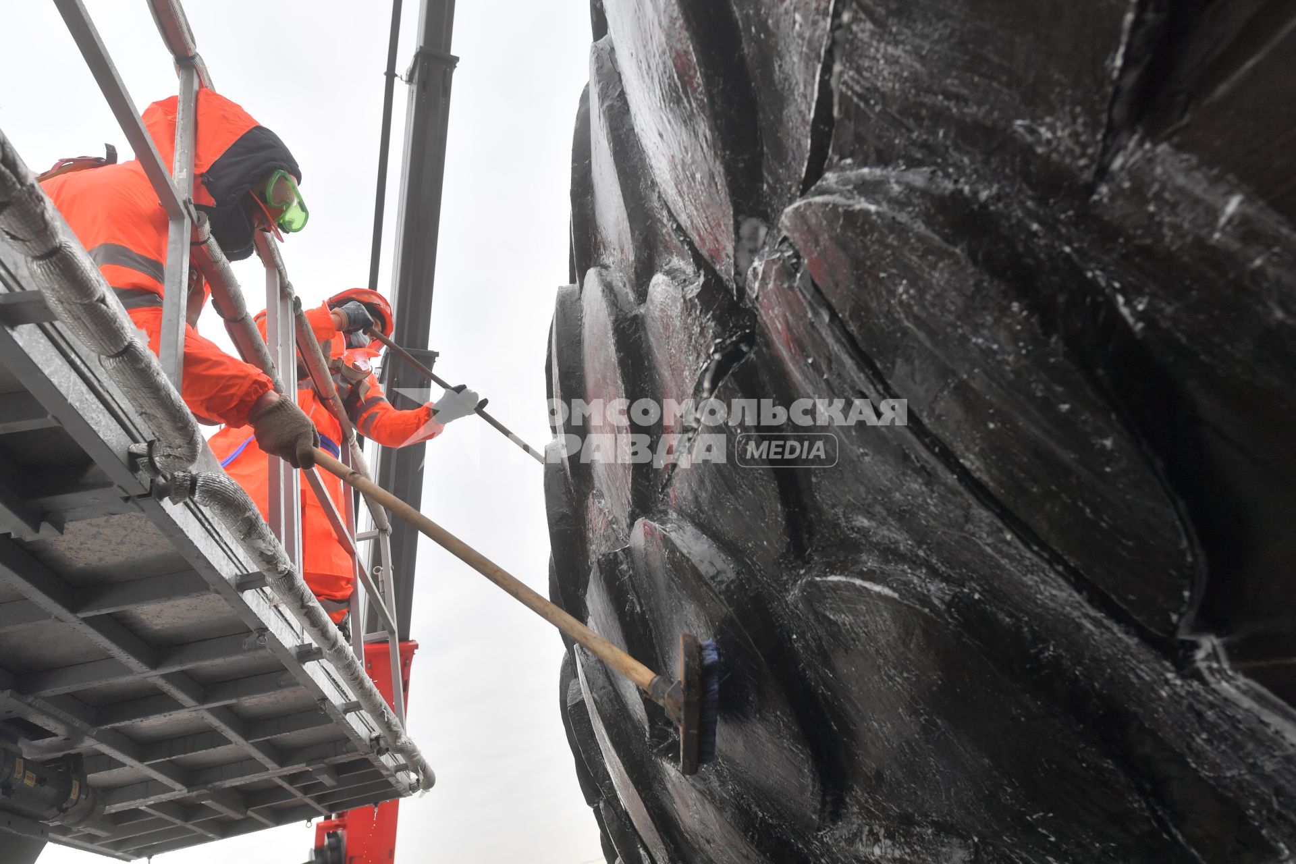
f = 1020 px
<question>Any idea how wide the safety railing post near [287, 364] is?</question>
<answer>3 centimeters</answer>
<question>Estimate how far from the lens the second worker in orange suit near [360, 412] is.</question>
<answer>380 centimeters</answer>
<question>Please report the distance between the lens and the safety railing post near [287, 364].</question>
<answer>272 centimeters</answer>
